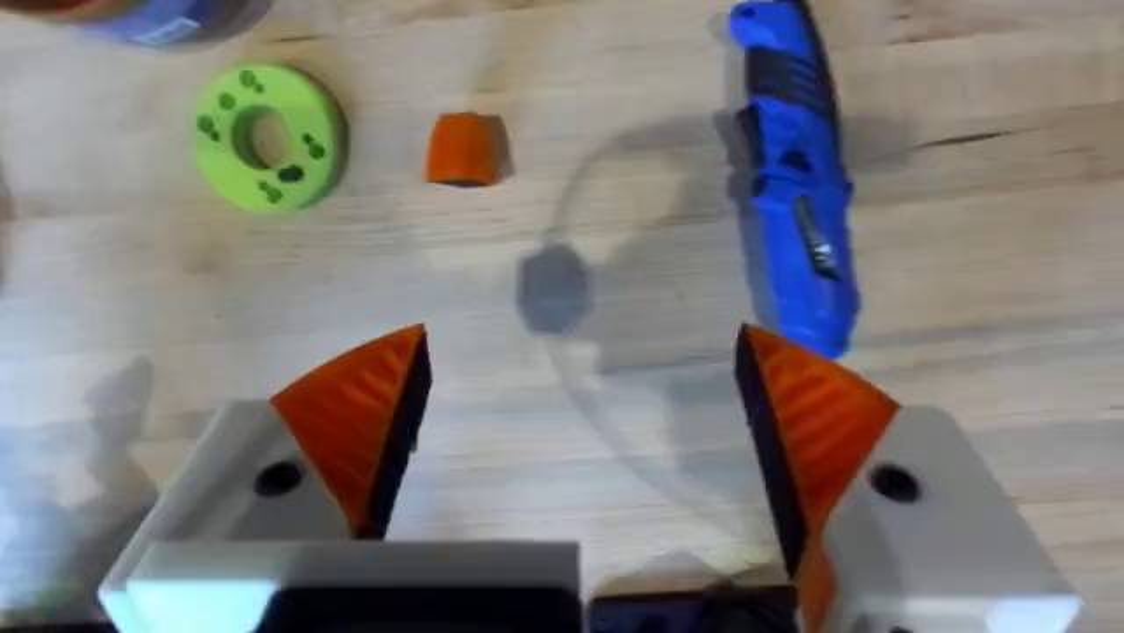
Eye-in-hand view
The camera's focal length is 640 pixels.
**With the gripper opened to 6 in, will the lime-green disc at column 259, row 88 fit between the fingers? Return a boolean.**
true

